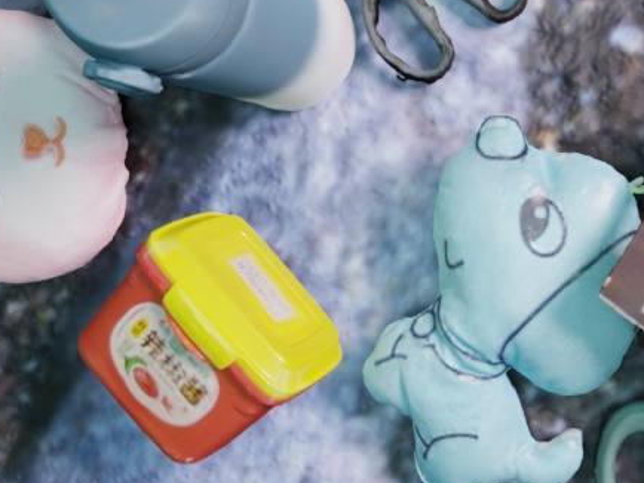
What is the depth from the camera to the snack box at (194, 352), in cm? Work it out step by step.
Edges: (148, 236), (289, 400)
True span across the view ~ 9.6 cm
Span in pixels = sqrt((289 - 148)**2 + (400 - 236)**2) = 216 px
Focal length ~ 1360 px
Distance = focal length * true span / span in pixels = 1360 * 9.6 / 216 = 60.4 cm
